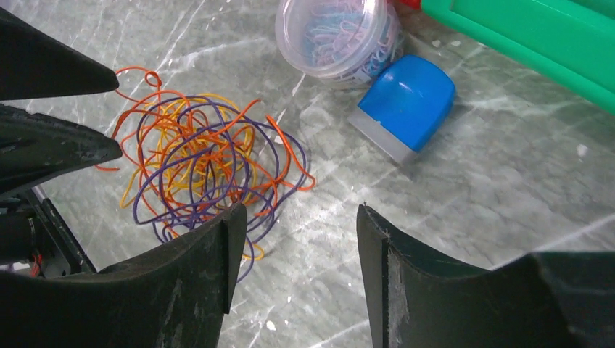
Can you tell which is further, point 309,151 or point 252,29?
point 252,29

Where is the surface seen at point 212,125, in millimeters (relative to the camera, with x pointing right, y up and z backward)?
(-82, 38, -258)

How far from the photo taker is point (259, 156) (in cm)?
24.5

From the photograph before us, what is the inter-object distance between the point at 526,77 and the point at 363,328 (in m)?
0.177

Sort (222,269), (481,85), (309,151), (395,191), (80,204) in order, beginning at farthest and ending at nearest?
1. (80,204)
2. (309,151)
3. (395,191)
4. (481,85)
5. (222,269)

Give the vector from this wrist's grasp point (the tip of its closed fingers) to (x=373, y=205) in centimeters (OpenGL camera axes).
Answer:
(4.5, -0.3, -5.3)

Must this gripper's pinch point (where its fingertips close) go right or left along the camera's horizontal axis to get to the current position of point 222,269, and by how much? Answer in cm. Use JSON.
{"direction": "left", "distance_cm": 2.7}

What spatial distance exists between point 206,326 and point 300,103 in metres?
0.166

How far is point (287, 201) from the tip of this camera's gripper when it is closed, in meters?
0.085

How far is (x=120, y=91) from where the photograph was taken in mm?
329

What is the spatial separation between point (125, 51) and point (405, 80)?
0.986 ft

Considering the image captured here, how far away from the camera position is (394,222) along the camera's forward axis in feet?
0.645

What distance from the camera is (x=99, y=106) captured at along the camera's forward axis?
0.347 m

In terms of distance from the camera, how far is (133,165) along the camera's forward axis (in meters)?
0.319

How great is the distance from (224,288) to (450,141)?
143mm

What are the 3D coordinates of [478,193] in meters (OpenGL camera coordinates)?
(0.092, -0.012, -0.174)

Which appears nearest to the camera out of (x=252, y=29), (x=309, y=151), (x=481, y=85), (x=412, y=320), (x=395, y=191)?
(x=412, y=320)

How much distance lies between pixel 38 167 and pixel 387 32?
18.4 centimetres

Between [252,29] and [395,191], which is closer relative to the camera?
[395,191]

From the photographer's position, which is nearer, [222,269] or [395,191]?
[222,269]

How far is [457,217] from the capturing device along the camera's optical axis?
0.589 ft

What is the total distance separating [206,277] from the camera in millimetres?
94

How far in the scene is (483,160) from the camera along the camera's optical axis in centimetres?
17.3

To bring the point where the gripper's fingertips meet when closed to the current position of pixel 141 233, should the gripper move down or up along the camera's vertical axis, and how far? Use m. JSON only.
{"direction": "down", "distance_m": 0.042}

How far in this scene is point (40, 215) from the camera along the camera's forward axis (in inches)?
15.63

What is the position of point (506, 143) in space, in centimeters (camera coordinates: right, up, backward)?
(10.4, 1.6, -16.8)

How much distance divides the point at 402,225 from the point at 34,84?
0.227m
